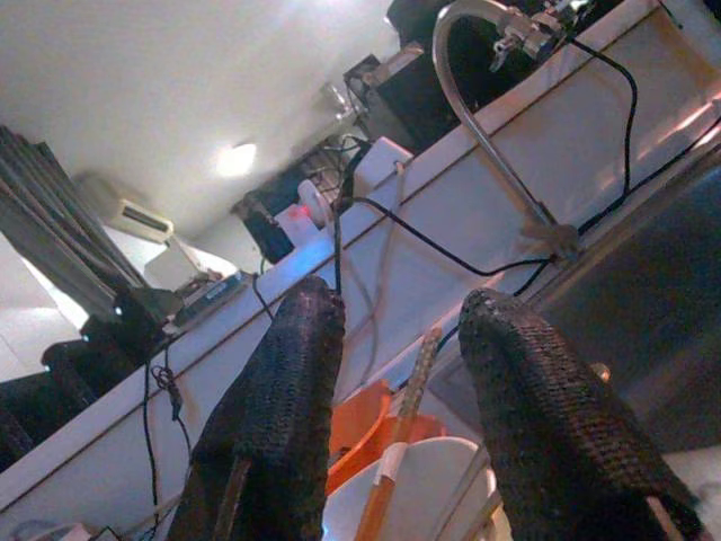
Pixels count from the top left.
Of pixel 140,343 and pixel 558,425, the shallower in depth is pixel 558,425.
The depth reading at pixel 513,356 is 74mm.
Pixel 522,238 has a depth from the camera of 610mm.
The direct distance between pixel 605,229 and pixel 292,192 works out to 421mm.
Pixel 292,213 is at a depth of 641mm.
